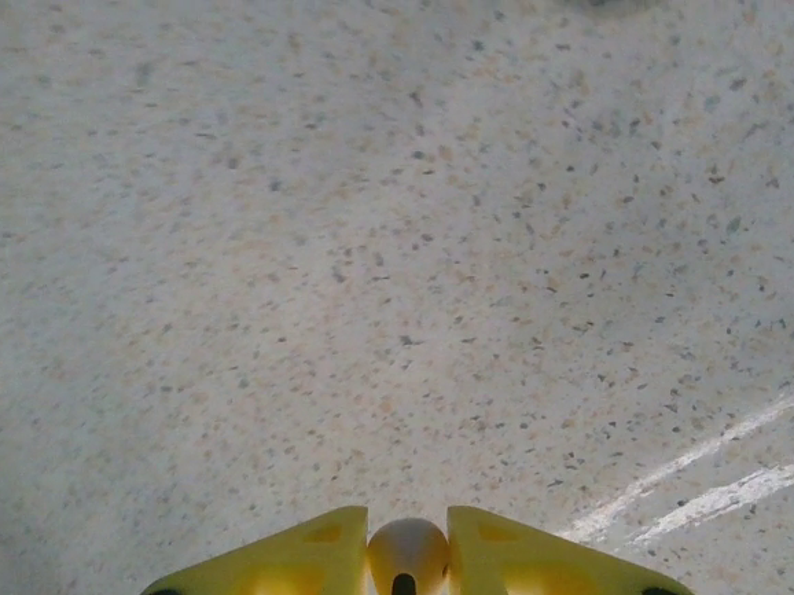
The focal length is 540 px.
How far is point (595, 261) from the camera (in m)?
0.153
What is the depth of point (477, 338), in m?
0.172
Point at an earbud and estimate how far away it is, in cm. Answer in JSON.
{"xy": [408, 554], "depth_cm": 8.1}
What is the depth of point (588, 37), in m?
0.137
